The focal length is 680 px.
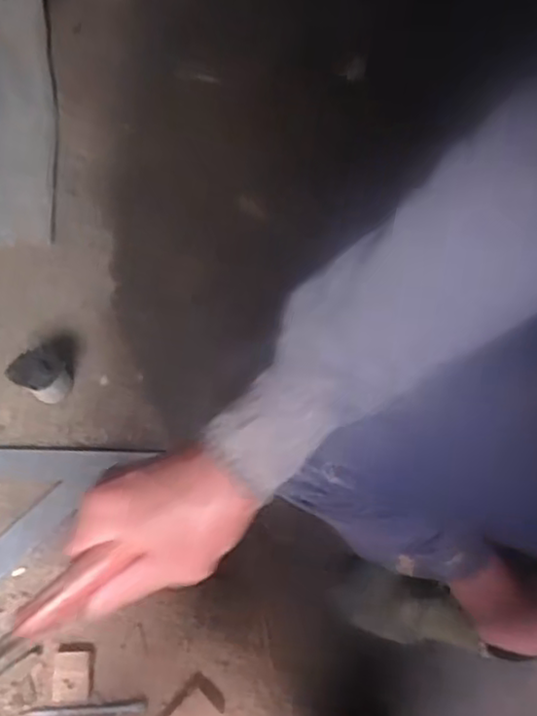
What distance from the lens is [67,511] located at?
869 mm

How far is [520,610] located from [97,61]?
3.286 feet

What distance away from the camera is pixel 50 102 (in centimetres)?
105.7

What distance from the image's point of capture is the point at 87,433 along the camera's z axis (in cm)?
92.0

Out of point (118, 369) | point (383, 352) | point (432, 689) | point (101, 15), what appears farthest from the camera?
point (101, 15)

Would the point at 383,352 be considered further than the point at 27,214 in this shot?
No

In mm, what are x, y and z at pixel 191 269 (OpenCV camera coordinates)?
(-115, -128, 1000)

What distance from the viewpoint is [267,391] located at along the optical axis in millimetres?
370

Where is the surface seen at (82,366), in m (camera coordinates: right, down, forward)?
(-0.266, 0.012, 0.954)

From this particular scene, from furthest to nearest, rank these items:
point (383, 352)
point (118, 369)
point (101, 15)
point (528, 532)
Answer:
point (101, 15) > point (118, 369) > point (528, 532) > point (383, 352)

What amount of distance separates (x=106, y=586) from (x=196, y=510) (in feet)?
0.22

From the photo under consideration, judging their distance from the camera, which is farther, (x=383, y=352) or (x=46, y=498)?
(x=46, y=498)

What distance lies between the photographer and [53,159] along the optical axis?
3.392 ft

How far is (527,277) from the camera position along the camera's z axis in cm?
37.6

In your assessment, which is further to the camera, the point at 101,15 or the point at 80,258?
the point at 101,15

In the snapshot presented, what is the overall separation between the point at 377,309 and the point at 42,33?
3.120 ft

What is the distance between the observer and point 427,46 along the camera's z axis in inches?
45.07

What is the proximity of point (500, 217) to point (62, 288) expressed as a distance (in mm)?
750

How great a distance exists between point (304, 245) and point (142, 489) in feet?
2.23

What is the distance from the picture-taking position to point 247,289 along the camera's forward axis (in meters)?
0.99

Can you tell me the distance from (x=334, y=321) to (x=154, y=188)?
719mm

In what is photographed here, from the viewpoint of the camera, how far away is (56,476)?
89.1 centimetres

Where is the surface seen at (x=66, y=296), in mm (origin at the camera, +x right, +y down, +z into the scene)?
(-296, -90, 985)
